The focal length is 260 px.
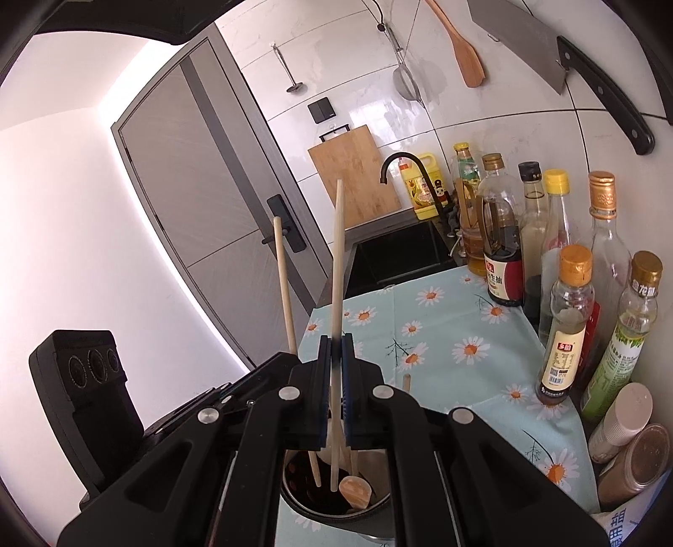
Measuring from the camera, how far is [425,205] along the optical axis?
2.931ft

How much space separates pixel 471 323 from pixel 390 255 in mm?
629

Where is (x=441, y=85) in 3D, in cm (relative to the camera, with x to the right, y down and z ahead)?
(27.9, -50.5, 48.8)

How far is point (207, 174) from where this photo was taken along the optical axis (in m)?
1.06

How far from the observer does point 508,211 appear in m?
0.31

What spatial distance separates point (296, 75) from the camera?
77.5 centimetres

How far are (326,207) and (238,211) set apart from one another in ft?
1.41

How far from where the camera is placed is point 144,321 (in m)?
1.11

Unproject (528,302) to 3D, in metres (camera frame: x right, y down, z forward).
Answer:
(0.305, 0.036, 0.318)

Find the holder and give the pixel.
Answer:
(362,513)

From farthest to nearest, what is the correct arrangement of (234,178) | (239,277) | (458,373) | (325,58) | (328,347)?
(239,277), (234,178), (325,58), (458,373), (328,347)

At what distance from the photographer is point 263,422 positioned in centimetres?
6.3

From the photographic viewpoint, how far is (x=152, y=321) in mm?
1159

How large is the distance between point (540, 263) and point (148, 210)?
1697 mm

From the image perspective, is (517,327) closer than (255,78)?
Yes

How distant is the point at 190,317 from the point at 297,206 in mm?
979

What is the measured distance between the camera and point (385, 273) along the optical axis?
1.04 meters
